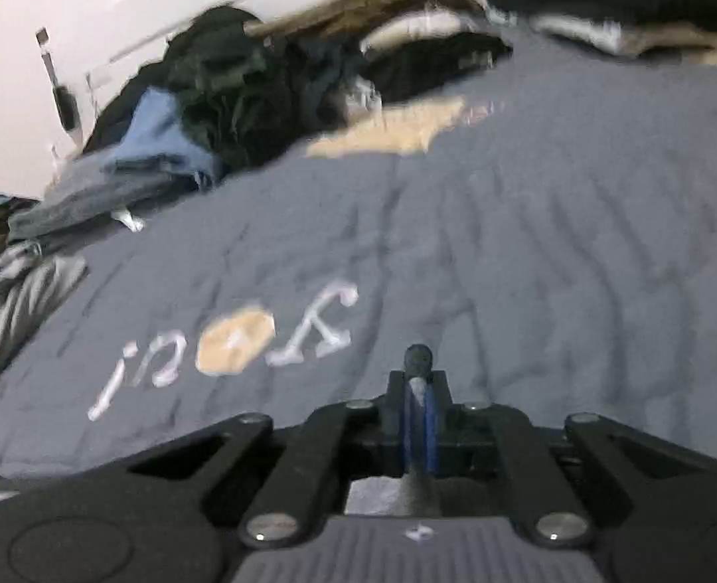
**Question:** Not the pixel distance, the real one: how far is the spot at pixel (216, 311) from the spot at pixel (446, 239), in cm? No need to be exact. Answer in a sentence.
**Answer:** The Euclidean distance from the spot at pixel (216, 311) to the spot at pixel (446, 239) measures 17 centimetres.

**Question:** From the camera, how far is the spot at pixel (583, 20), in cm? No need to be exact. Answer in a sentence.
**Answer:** Relative to the camera, the spot at pixel (583, 20) sits at a depth of 64 centimetres.

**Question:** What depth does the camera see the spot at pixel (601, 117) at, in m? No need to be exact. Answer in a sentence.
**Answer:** Measured from the camera, the spot at pixel (601, 117) is 0.42 metres away.

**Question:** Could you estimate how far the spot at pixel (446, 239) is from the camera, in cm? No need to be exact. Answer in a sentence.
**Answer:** Seen from the camera, the spot at pixel (446, 239) lies at a depth of 33 centimetres.

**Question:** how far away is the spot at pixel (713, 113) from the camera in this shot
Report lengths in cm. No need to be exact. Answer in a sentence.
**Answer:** Looking through the camera, the spot at pixel (713, 113) is about 35 centimetres away.

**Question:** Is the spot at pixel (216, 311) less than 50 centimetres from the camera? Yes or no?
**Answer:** yes

